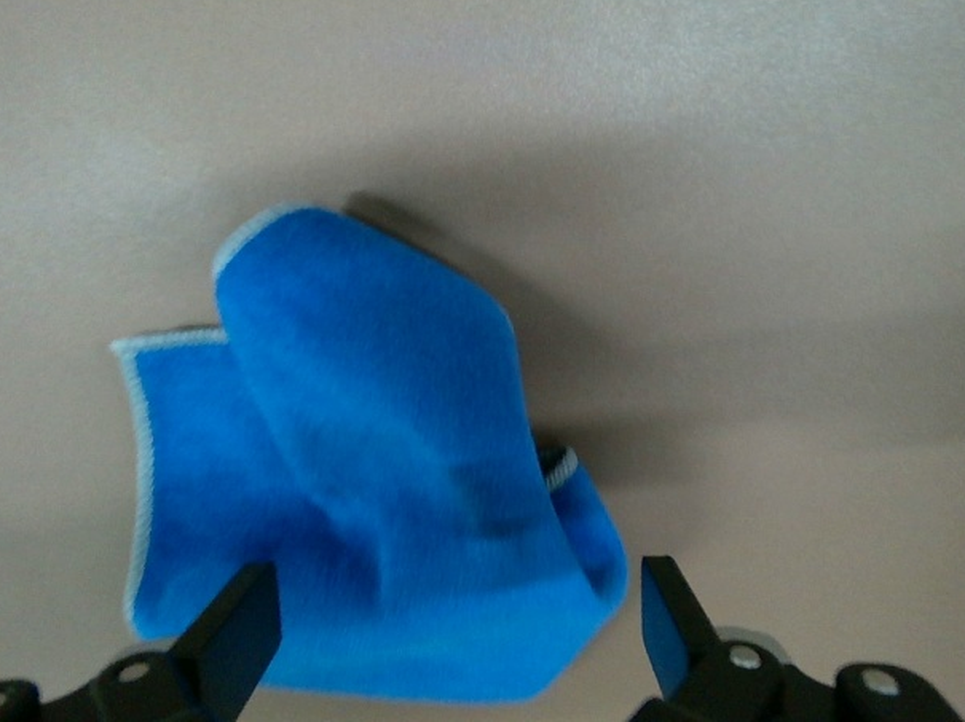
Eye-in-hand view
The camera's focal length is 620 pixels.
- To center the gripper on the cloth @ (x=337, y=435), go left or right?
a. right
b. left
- b.
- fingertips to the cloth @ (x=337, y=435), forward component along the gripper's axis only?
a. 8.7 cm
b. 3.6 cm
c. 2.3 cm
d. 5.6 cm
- b.
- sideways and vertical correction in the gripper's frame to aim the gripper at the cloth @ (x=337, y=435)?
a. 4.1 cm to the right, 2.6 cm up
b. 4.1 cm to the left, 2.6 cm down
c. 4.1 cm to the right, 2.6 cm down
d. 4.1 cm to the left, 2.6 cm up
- d.
